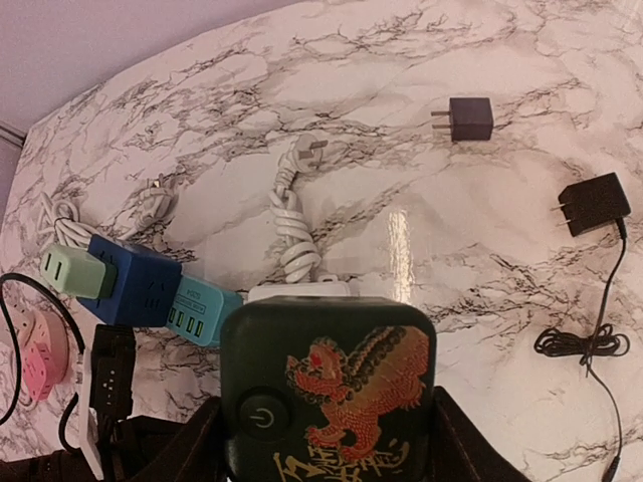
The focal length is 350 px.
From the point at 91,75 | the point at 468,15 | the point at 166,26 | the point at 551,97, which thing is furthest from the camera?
the point at 91,75

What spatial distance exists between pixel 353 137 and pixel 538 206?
16.6 cm

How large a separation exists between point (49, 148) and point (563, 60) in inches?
30.09

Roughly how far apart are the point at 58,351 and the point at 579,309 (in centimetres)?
53.5

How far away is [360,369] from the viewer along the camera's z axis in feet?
0.26

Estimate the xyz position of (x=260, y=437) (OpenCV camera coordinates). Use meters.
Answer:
(-0.013, 0.050, 0.077)

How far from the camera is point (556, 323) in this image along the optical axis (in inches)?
8.06

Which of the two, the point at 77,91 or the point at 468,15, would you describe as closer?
the point at 468,15

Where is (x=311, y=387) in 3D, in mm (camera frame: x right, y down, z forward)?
(0, 36, 79)

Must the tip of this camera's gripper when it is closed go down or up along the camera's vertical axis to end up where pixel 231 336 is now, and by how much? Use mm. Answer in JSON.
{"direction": "up", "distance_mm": 27}

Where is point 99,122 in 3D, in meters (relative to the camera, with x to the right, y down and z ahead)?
(-0.327, -0.179, 0.443)

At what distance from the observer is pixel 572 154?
22.8 centimetres

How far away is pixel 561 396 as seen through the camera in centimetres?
18.9

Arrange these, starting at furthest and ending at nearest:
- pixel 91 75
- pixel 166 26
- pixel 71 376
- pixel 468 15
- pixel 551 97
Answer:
pixel 91 75
pixel 166 26
pixel 71 376
pixel 468 15
pixel 551 97

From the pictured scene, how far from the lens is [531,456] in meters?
0.18

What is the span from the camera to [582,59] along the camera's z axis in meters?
0.24

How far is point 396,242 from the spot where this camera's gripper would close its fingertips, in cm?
18.4

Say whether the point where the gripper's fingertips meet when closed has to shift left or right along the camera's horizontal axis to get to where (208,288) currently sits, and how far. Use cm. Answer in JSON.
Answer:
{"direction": "left", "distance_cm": 8.4}

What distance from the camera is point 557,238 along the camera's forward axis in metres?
0.22

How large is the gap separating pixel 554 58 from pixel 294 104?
0.876 feet

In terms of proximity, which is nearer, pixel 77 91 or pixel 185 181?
pixel 185 181

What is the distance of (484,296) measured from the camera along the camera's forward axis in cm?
22.8

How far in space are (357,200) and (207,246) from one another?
0.14 m

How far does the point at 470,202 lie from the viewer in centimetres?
24.8

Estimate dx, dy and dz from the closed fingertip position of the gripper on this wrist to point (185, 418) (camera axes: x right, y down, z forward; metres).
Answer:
(-0.119, 0.114, 0.183)

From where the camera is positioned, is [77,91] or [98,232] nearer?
[98,232]

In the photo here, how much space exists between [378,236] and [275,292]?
89 millimetres
